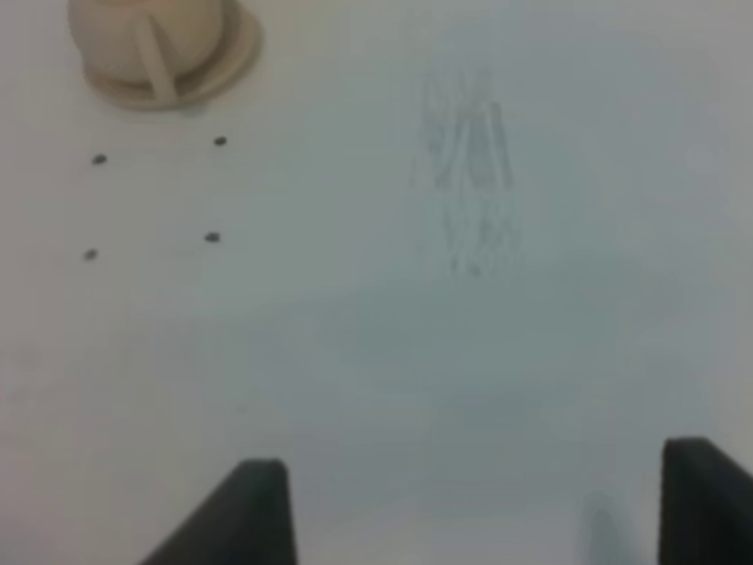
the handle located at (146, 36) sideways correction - Left by 0.150 metres
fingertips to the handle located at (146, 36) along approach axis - 0.407 metres
